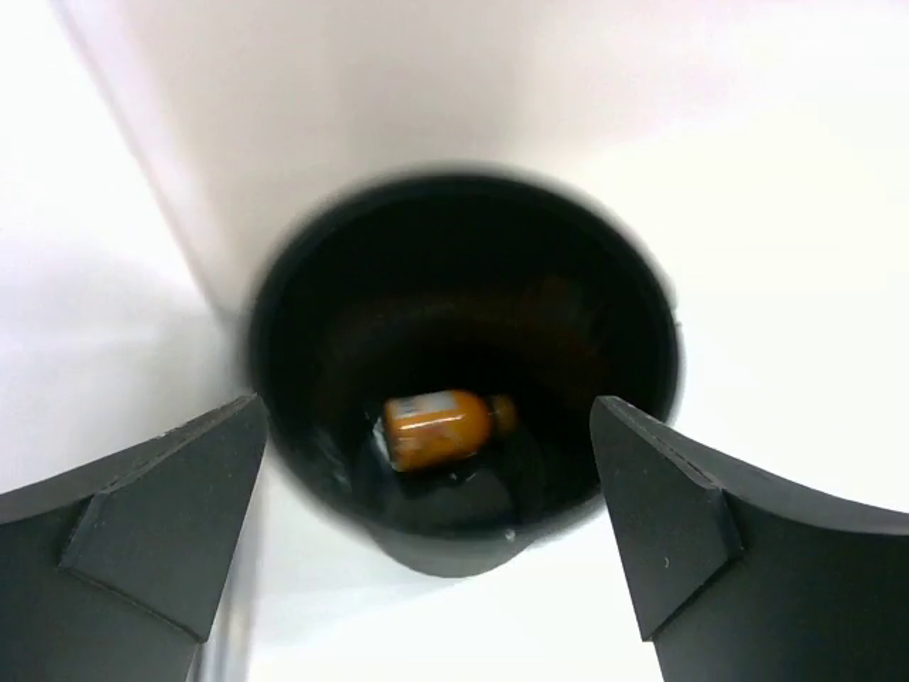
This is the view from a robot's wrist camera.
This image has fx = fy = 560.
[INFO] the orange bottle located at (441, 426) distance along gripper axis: 160 mm.
